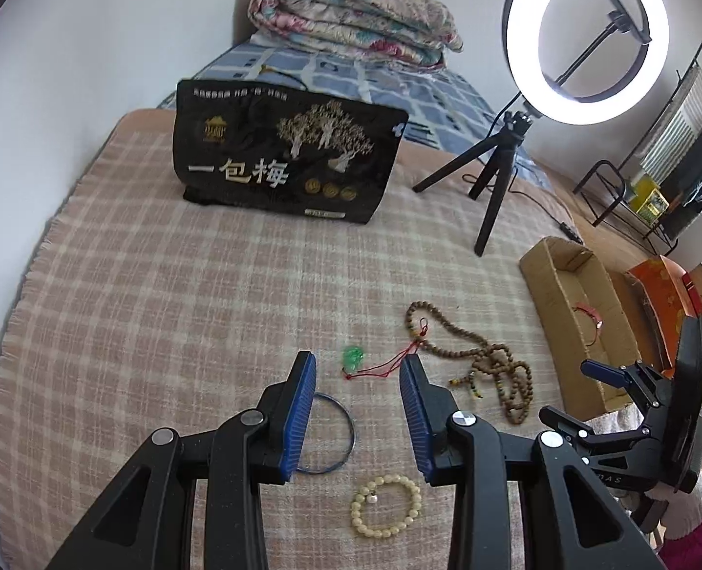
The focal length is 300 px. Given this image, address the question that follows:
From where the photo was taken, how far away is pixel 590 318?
38.6cm

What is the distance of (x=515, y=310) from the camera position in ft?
1.154

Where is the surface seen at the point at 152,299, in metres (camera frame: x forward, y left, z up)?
(0.238, 0.186, -0.014)

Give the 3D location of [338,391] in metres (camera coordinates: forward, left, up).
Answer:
(0.245, 0.011, -0.091)

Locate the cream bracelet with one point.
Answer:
(386, 506)

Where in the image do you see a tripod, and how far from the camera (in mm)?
(497, 198), 355 mm

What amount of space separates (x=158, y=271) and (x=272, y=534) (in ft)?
0.846

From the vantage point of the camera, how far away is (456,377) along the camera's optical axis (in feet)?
0.917

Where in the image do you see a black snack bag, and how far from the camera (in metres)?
(282,167), 0.296 metres

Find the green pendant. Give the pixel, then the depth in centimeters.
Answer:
[353,355], 26.6 centimeters

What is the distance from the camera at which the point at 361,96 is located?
634 millimetres

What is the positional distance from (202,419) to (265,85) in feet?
0.964

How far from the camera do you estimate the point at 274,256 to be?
30.1cm

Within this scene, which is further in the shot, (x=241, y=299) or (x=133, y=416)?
(x=241, y=299)

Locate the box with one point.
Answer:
(564, 289)

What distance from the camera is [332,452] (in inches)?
8.52

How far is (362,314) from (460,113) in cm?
80.0

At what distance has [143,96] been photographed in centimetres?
38.6

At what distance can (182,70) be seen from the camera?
19.56 inches

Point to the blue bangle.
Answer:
[340,436]

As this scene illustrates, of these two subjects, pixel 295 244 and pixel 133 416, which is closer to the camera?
pixel 133 416

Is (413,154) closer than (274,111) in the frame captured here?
No

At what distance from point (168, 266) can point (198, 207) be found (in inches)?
3.41
